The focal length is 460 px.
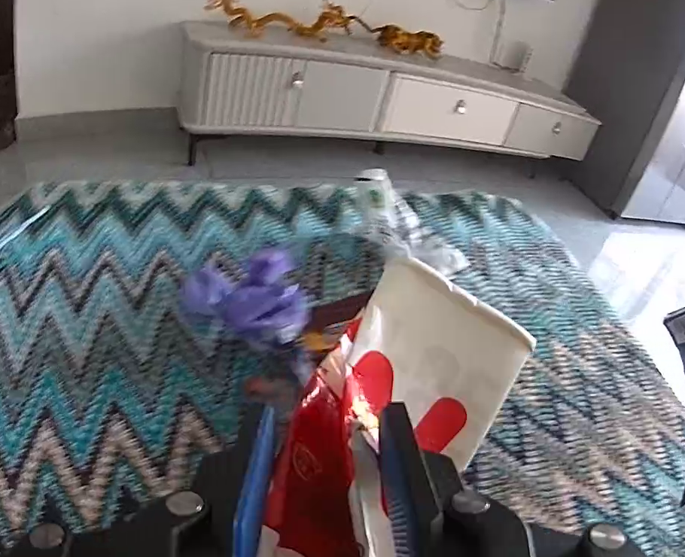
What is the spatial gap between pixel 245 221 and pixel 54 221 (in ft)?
0.559

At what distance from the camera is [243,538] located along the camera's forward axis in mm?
73

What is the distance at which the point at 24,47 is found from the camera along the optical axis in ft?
3.724

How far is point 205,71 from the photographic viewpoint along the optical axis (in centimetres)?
120.0

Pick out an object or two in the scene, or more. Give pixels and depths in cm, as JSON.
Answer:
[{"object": "crumpled red-and-white paper bag", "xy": [410, 383], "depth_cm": 14.2}, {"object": "zigzag-patterned cloth", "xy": [71, 375], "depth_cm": 24.2}]

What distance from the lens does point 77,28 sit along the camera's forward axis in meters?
1.170

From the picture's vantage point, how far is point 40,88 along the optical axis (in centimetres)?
125.4

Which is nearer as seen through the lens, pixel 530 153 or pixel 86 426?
pixel 86 426

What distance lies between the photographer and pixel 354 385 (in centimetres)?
13.1

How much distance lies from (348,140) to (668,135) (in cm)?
148.2

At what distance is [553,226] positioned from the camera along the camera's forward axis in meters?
1.703

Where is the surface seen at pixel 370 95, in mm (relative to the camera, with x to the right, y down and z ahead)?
(97, -615, 1467)

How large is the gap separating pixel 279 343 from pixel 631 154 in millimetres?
2167

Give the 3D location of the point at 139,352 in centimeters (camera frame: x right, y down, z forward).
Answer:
(-12.8, 4.6, 27.0)

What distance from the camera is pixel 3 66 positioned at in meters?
1.384

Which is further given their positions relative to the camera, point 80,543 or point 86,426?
point 86,426

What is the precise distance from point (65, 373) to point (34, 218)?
0.557ft
